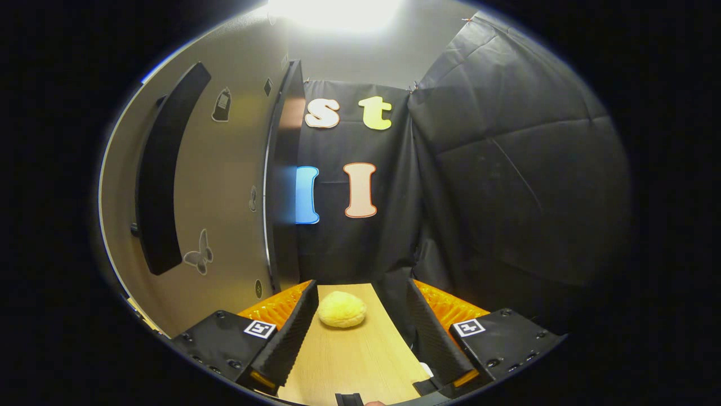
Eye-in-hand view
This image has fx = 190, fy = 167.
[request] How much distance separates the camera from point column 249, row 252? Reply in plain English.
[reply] The distance from the camera to point column 249, row 252 is 266 millimeters.
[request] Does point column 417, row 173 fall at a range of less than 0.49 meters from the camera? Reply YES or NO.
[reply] NO
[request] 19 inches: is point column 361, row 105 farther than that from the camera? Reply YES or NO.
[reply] YES
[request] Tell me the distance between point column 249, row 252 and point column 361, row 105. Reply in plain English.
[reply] The estimated distance from point column 361, row 105 to point column 249, row 252 is 1029 millimeters.
